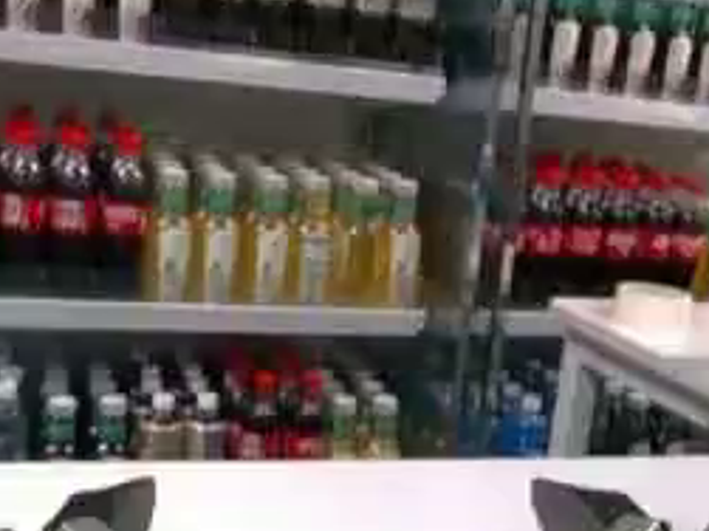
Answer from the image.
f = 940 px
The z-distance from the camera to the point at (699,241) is 1.65 metres.
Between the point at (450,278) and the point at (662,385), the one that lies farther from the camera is the point at (450,278).
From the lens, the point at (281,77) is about 1.32 metres away.
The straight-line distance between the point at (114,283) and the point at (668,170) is 1.16 metres.
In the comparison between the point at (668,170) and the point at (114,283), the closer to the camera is the point at (114,283).
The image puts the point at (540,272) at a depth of 1.56 metres.
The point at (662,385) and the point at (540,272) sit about 0.43 metres from each other.
